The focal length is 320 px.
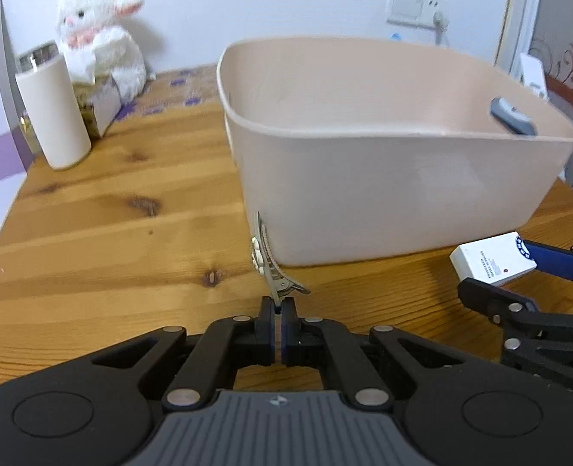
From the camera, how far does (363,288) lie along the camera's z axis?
22.2 centimetres

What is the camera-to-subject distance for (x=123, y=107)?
0.434 metres

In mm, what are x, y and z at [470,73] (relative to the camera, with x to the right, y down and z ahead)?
(222, -188, 301)

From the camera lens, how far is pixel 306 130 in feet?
1.141

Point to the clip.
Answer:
[267, 253]

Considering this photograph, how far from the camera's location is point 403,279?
22.6 cm

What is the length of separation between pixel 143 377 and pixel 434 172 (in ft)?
0.547

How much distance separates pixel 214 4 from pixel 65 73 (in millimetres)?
337

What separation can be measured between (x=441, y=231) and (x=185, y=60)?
558 mm

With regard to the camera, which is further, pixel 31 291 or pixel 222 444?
pixel 31 291

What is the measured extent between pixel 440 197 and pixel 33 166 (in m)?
0.473

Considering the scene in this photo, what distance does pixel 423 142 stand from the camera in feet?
0.476

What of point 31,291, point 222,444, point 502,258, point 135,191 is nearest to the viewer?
point 222,444

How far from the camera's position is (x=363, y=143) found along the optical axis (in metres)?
0.142

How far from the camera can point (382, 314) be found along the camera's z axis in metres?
0.207

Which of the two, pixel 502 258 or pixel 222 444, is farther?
pixel 502 258

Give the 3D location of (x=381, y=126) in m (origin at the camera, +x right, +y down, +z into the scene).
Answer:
(0.115, -0.128, 0.359)

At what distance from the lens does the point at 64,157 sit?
1.025ft
